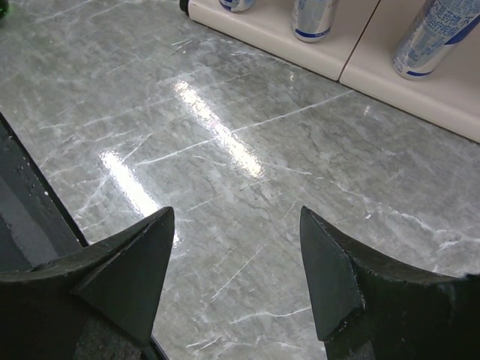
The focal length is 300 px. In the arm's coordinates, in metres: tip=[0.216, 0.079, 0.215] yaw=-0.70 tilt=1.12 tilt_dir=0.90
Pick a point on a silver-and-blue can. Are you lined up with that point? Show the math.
Silver-and-blue can: at (444, 22)
Spot straight below the gripper: (256, 235)
Offset right in the picture ~ 0.182 m
Offset up in the picture ~ 0.186 m
Picture right, in the arm's axes = (cos(yaw), sin(yaw)) = (cos(-0.70), sin(-0.70)) = (0.765, -0.644)
Picture up, in the arm's axes = (-sin(yaw), cos(yaw)) = (0.644, 0.765)
Move = offset right * picture right + offset up * picture up = 0.182 * (0.765, -0.644) + 0.186 * (0.644, 0.765) = (0.259, 0.025) m
Target = tip + move = (0.216, 0.079) + (0.259, 0.025) = (0.475, 0.104) m
Distance to move = sqrt(0.259**2 + 0.025**2) = 0.260 m
Lined up (within 0.02 m)? 0.260 >= 0.02, so no
